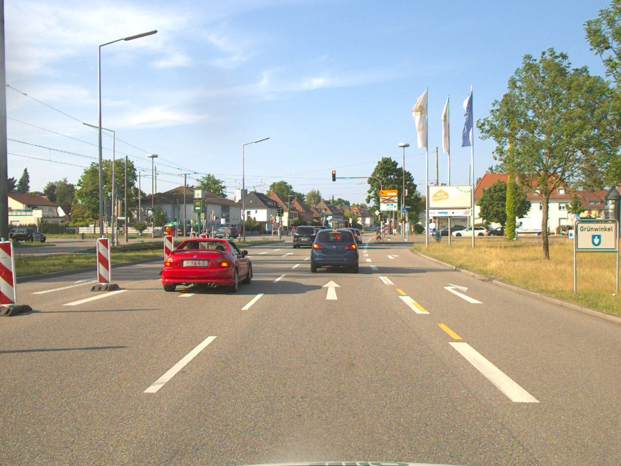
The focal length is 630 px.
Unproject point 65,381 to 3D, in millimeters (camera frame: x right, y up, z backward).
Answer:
(-2375, -1368, -6133)

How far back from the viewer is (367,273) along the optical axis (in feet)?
69.3

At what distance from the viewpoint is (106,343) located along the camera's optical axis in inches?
320

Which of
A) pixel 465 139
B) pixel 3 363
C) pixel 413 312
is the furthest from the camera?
pixel 465 139

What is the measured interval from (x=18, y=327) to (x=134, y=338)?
2.10 m

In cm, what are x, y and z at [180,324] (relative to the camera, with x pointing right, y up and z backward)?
(-202, -135, -981)

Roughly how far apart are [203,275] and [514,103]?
20161 mm

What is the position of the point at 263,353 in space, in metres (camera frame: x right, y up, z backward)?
(-0.58, -1.41, -7.67)

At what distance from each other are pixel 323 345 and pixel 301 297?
225 inches

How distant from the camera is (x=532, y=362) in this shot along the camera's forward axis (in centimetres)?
724

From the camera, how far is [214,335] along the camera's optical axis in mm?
8709

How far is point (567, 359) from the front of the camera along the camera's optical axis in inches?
296

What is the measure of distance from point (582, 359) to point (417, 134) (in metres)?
38.3

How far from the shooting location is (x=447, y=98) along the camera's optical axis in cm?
4746

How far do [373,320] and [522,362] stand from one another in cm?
348

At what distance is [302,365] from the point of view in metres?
6.91

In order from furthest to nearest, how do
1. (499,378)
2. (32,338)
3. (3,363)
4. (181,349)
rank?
(32,338), (181,349), (3,363), (499,378)

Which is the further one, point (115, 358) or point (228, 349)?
point (228, 349)

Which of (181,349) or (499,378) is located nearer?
(499,378)

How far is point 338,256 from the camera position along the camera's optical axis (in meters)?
21.2

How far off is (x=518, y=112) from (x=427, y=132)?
16.2 metres

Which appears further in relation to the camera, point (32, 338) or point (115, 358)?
point (32, 338)

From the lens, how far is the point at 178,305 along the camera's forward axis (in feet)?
39.7
